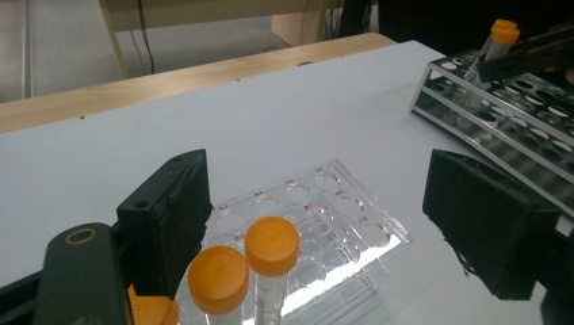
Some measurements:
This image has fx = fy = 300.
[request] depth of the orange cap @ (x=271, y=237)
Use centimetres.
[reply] around 11.1 cm
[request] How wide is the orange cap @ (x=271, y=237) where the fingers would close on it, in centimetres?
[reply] around 1.9 cm
